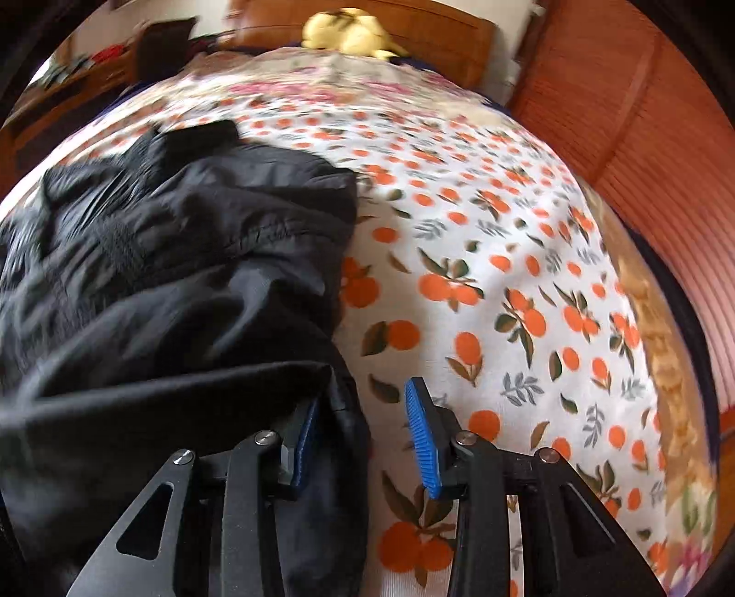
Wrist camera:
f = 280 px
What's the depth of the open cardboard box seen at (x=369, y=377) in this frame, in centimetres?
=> There isn't an open cardboard box in this view.
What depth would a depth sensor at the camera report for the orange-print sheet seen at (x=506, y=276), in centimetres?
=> Roughly 20.1 centimeters from the viewpoint.
